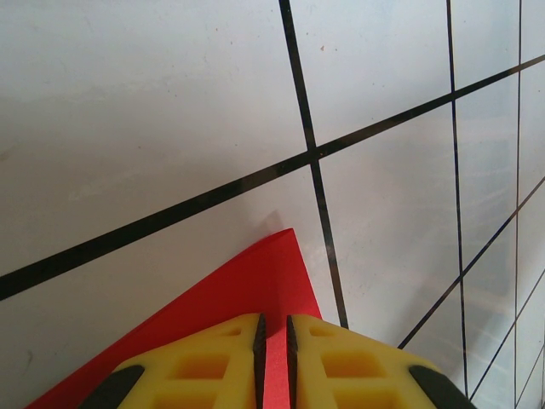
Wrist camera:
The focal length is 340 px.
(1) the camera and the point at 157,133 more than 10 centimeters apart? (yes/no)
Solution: no
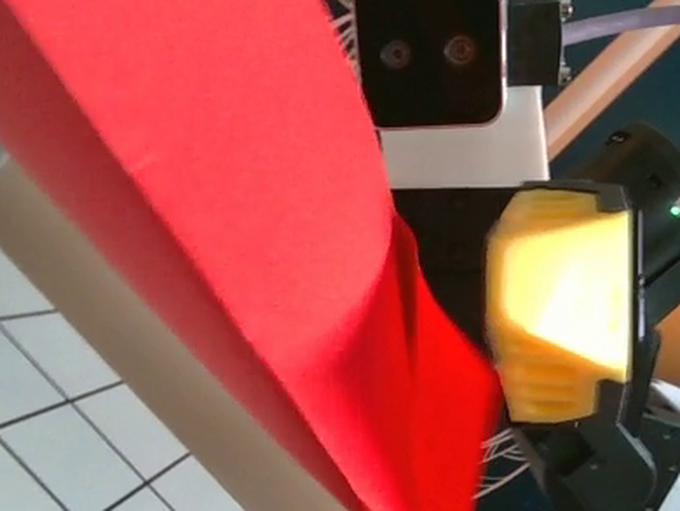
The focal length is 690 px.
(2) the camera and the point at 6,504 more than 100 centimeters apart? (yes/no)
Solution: no
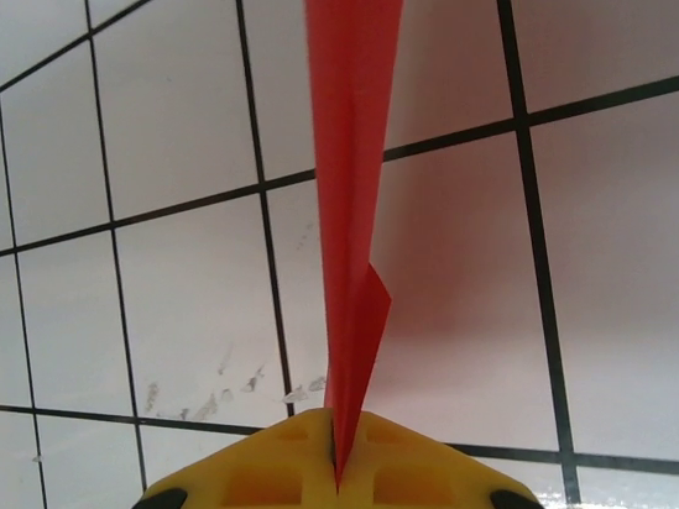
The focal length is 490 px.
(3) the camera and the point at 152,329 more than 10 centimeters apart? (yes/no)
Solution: yes
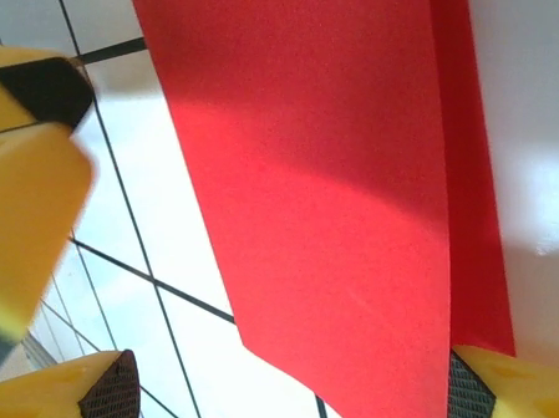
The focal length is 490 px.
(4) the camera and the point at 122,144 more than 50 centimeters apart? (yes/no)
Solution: no
